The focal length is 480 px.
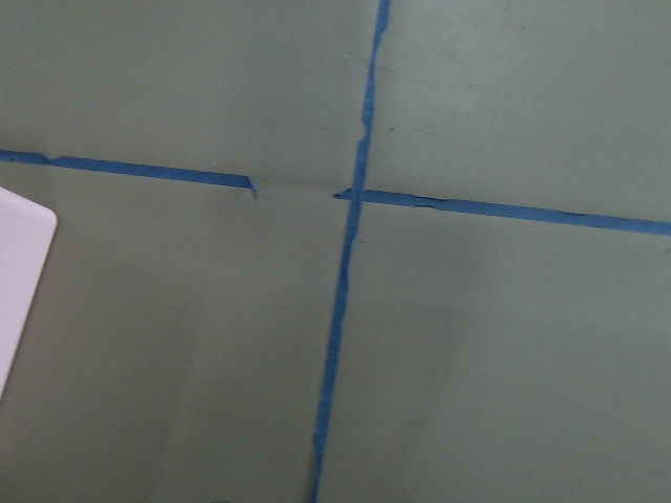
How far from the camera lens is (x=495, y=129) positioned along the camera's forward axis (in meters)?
0.390

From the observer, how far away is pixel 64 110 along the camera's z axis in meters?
0.416

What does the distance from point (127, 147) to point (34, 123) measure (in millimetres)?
88

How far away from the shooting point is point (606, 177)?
37.9 cm

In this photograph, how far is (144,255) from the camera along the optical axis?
0.396 meters

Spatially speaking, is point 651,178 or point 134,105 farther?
point 134,105

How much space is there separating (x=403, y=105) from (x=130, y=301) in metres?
0.274

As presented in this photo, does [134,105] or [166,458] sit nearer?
[166,458]

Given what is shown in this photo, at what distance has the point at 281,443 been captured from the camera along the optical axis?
0.372m

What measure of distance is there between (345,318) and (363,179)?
11.2 centimetres

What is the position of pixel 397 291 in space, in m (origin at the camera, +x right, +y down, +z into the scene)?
(0.049, 0.033, 0.380)

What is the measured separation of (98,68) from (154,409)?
0.293 meters

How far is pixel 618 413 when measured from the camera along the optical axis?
359 millimetres

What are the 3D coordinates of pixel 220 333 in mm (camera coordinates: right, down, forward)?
(-91, 67, 385)

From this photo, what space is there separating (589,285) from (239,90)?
322 mm

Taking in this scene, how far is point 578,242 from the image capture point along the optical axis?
0.375 metres

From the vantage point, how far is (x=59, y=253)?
40.1 centimetres

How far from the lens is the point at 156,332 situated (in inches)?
15.28

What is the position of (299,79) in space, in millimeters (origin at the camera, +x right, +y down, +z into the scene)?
(-31, -143, 406)

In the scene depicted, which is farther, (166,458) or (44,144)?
(44,144)
